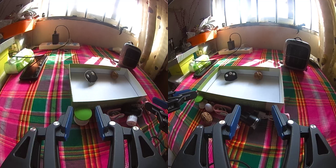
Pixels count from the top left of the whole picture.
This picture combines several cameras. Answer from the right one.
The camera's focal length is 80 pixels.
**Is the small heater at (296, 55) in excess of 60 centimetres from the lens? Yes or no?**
no

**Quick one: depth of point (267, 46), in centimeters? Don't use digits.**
fifty-seven centimetres

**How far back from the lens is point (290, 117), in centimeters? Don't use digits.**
sixteen centimetres

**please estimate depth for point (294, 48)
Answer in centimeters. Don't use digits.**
twenty-six centimetres

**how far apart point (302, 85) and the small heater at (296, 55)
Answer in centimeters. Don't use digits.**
twelve centimetres

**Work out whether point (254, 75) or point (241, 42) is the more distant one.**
point (241, 42)

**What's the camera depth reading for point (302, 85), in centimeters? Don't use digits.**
twenty-four centimetres

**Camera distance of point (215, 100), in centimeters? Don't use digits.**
twenty centimetres

